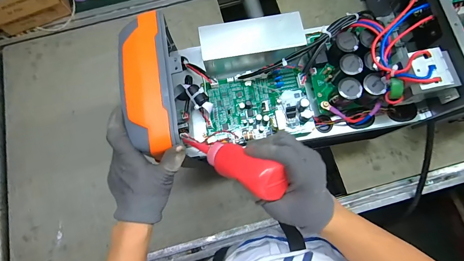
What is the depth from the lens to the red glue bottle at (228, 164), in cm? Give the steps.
Edges: (181, 140), (288, 187)
Physical span parallel to the image plane ≈ 13.6 cm
Span in the image = √((288 - 181)² + (187 - 140)²) = 117 px
Focal length ≈ 270 px
Distance = focal length · physical span / span in the image = 270 · 13.6 / 117 = 31.4 cm
